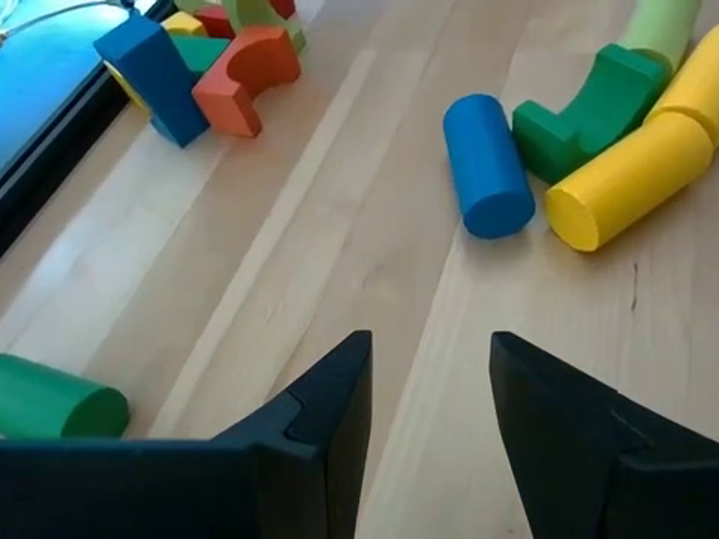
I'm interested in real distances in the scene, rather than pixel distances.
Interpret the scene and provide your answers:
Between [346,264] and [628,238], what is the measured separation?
11.8 centimetres

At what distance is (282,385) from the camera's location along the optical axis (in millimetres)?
194

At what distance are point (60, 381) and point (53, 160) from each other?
0.531 feet

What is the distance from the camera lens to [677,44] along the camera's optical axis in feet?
0.695

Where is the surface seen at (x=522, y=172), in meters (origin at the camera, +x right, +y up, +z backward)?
(0.066, 0.039, -0.195)

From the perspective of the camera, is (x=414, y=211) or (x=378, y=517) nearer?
(x=378, y=517)

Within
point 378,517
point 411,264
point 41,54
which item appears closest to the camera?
point 378,517

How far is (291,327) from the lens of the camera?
20.7 centimetres

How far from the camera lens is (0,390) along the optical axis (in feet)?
0.612

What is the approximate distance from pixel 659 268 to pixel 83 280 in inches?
10.42

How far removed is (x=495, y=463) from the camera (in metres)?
0.161

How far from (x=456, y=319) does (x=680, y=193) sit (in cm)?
11.0

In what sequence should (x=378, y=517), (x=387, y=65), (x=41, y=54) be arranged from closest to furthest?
(x=378, y=517) → (x=387, y=65) → (x=41, y=54)

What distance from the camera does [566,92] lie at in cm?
24.4

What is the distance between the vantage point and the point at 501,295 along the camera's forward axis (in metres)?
0.193

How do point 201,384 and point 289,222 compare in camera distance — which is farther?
point 289,222

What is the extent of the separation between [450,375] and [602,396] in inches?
4.35

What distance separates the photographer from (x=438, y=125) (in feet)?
0.825

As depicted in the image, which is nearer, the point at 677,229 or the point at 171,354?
the point at 677,229

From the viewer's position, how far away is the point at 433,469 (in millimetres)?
164

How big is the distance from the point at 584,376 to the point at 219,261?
0.189 metres

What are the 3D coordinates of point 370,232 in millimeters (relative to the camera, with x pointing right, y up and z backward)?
(5, 17, -224)

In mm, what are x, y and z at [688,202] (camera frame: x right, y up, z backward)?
(136, 28, -195)
